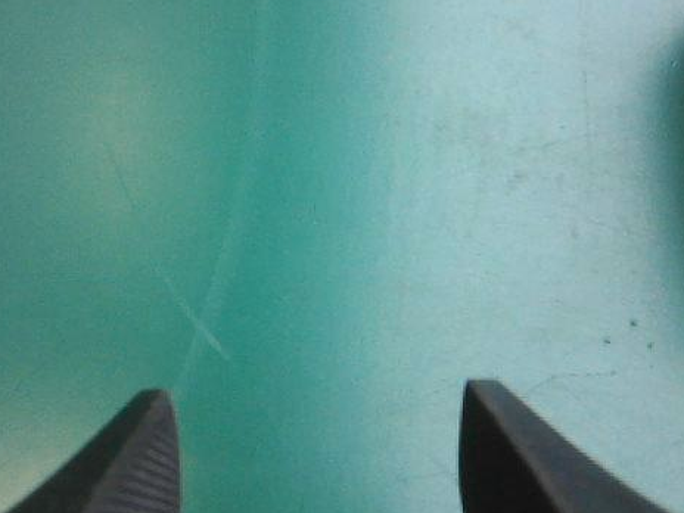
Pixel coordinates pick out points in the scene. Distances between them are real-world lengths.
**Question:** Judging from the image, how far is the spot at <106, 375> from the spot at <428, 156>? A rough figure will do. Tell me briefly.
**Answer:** About 17 cm, straight-line.

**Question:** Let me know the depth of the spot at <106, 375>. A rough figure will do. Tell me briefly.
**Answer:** Roughly 29 cm.

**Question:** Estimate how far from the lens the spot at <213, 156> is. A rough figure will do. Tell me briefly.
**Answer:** Roughly 33 cm.

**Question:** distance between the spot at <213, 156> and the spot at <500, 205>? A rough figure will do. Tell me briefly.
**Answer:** ~13 cm

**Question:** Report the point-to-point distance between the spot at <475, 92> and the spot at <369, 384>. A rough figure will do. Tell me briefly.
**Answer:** 14 cm or so.

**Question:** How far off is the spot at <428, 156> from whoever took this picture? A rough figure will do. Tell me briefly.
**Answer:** 33 cm from the camera.

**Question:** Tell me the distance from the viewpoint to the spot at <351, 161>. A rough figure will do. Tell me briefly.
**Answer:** Depth: 33 cm.

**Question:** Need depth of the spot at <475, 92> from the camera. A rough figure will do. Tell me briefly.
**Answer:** Roughly 34 cm.

